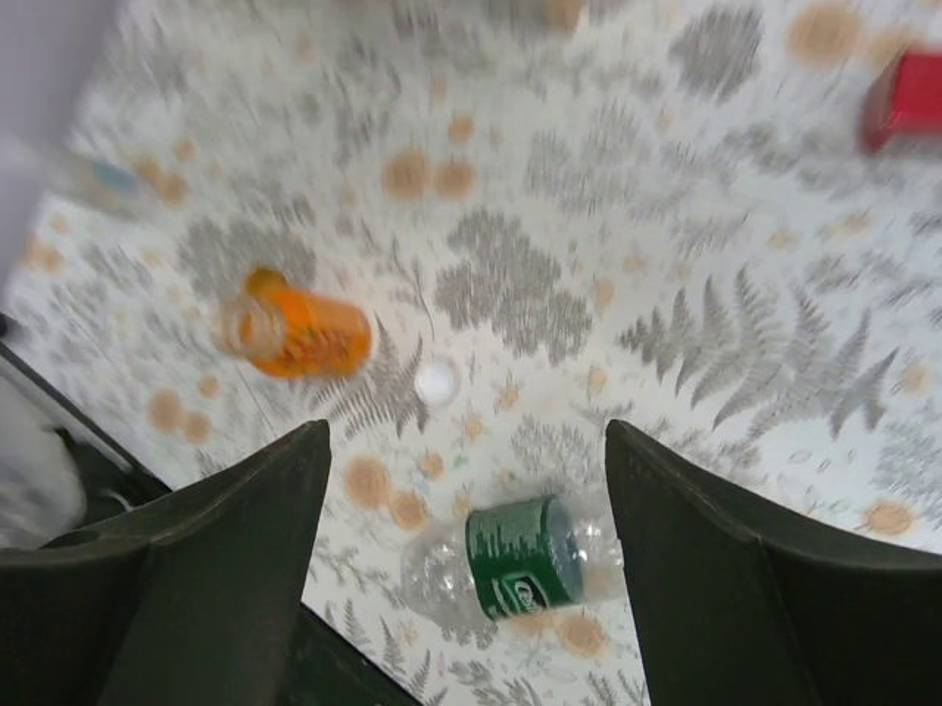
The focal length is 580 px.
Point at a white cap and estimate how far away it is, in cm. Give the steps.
Location: (434, 381)
Edge pixels: (426, 403), (448, 359)
Size in pixels = √((448 - 426)² + (403 - 359)²) = 49 px
True size ≈ 3.6 cm
Depth = focal length × true size / size in pixels = 580 × 3.6 / 49 = 42.6 cm
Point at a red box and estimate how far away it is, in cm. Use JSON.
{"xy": [905, 96], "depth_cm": 29.3}
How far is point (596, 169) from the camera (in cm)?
39.3
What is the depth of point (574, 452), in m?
0.389
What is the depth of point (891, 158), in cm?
33.4
